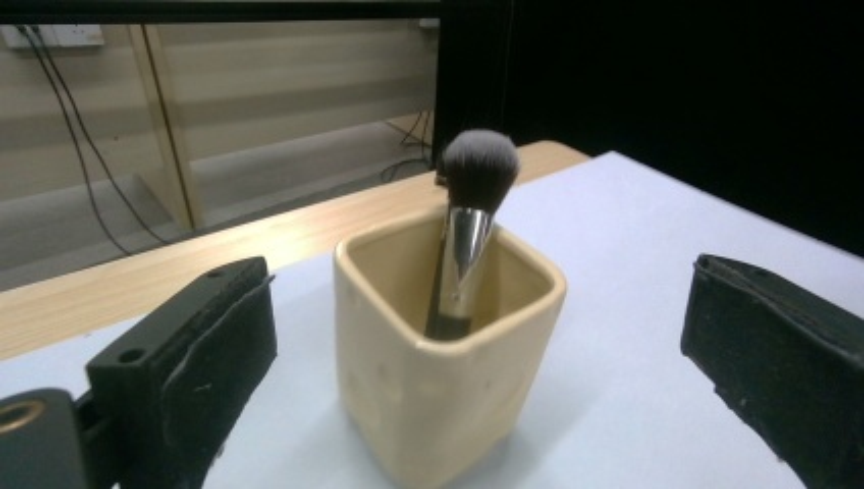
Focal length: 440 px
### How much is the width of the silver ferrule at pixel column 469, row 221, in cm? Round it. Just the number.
2

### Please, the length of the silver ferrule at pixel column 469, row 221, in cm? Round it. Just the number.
5

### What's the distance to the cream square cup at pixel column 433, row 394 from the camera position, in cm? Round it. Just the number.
16

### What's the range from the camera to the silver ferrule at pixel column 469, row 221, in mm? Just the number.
205

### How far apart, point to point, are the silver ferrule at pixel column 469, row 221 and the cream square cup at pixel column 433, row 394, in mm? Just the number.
80

